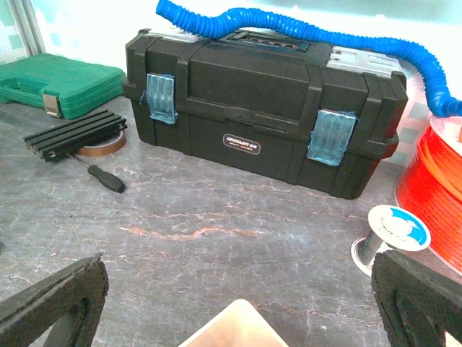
- How much does the wrist need to advance for the fingertips to be even with the black toolbox near (260, 116)?
- 30.4 cm
- How much do the fingers need to go left or right to get in line with the black toolbox near (260, 116)?
- 3.6 cm to the right
